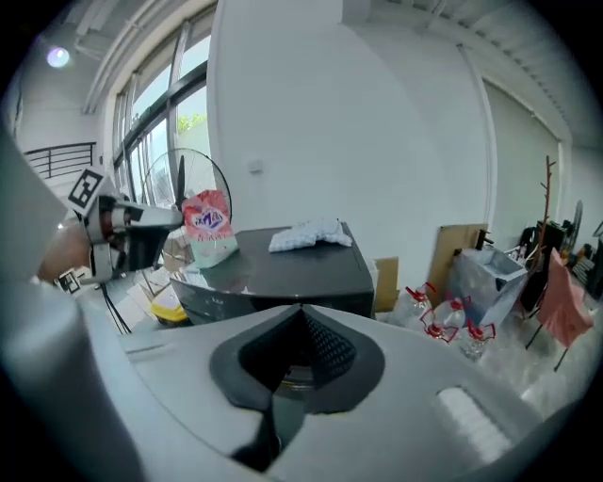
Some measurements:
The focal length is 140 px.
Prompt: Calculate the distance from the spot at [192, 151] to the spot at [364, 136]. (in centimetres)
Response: 106.1 centimeters

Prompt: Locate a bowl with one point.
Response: Can't see any bowl

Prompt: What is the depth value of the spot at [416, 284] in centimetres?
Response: 98.4 centimeters

